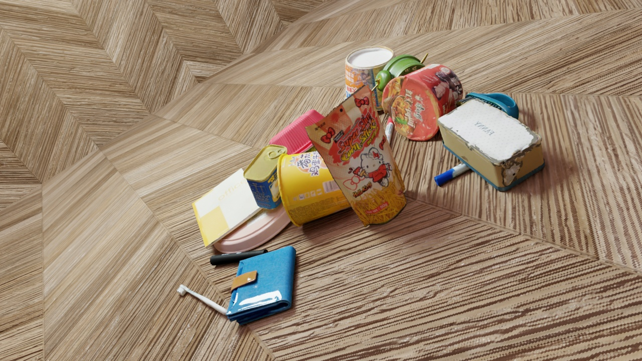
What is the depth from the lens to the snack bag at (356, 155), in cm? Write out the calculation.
Edge pixels: (336, 107), (399, 213)
Physical span across the line of sight ≈ 19.8 cm
Span in the image = √((399 − 336)² + (213 − 107)²) = 123 px
Focal length ≈ 460 px
Depth = focal length × physical span ÷ span in the image = 460 × 19.8 ÷ 123 = 74.0 cm
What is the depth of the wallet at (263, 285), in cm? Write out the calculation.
Edge pixels: (293, 247), (228, 319)
Physical span across the line of sight ≈ 15.6 cm
Span in the image = √((293 − 228)² + (319 − 247)²) = 97 px
Depth = focal length × physical span ÷ span in the image = 460 × 15.6 ÷ 97 = 74.0 cm
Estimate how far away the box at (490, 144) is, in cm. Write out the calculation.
Edge pixels: (452, 110), (533, 174)
Physical span across the line of sight ≈ 16.5 cm
Span in the image = √((533 − 452)² + (174 − 110)²) = 103 px
Depth = focal length × physical span ÷ span in the image = 460 × 16.5 ÷ 103 = 73.7 cm
